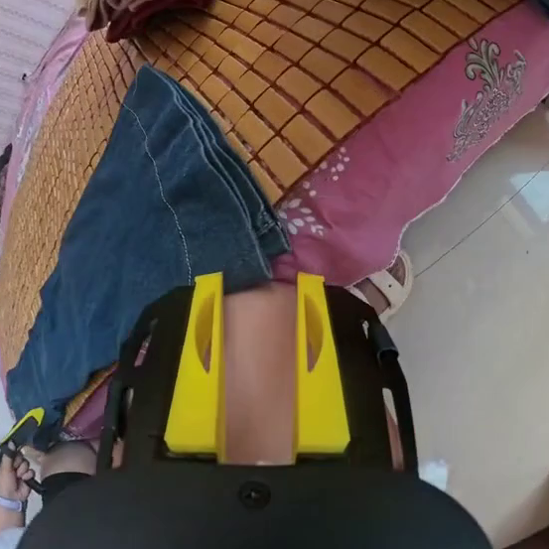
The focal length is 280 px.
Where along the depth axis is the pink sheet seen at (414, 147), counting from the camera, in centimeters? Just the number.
18.8
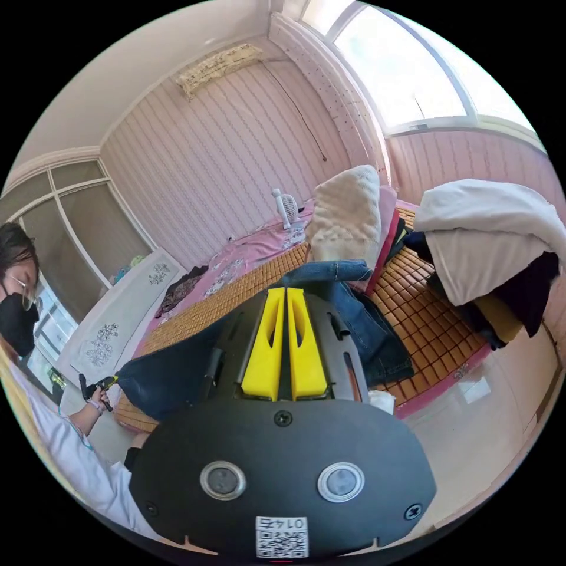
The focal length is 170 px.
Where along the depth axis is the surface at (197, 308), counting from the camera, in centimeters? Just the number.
100.0
